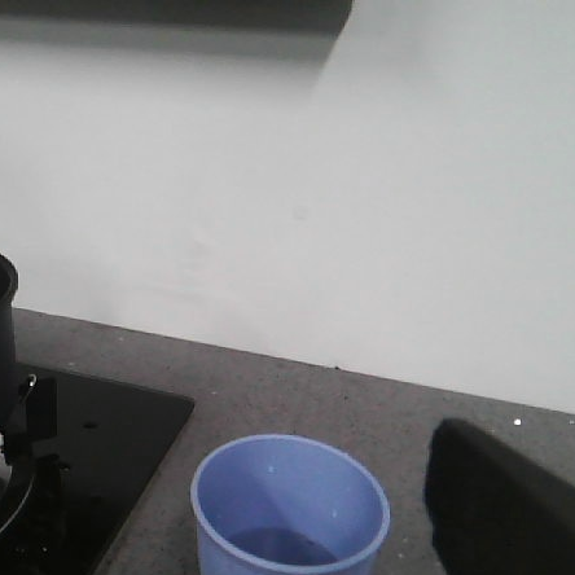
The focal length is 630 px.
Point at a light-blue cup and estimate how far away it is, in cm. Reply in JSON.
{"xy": [293, 517], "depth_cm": 31.6}
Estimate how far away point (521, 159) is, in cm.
46.7
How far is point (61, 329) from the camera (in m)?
0.627
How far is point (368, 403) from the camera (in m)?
0.522
